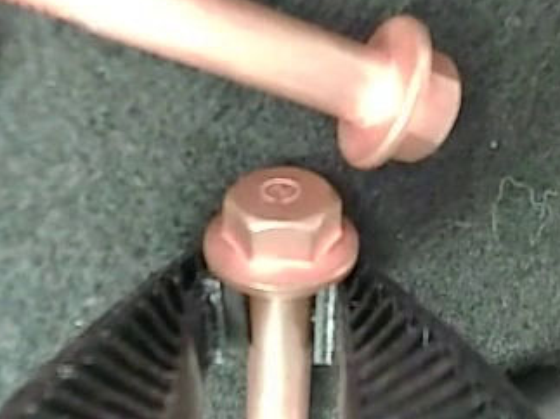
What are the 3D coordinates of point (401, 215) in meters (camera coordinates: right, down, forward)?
(0.023, 0.001, 0.149)

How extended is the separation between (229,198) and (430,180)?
1.72 inches

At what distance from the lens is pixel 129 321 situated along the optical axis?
10.7 cm

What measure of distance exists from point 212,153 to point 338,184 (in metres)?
0.025

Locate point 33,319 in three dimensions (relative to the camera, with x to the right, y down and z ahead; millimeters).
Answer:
(-41, 18, 137)

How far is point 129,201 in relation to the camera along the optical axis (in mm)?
128

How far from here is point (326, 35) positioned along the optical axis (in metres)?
0.113

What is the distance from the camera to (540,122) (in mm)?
145

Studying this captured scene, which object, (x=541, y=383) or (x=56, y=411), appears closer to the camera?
(x=56, y=411)

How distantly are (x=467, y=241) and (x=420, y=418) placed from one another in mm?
69

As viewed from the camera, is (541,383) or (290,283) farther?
(541,383)

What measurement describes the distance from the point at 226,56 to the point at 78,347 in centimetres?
4.3

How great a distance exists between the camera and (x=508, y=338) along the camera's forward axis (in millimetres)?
178

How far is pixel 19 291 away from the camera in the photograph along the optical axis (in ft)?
0.436

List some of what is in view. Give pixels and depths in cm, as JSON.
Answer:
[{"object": "copper bolt", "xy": [283, 229], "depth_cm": 11.4}]

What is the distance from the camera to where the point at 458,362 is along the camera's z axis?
10.1 centimetres

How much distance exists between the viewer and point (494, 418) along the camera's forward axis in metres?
0.092

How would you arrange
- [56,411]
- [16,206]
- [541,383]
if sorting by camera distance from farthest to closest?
[541,383] > [16,206] > [56,411]
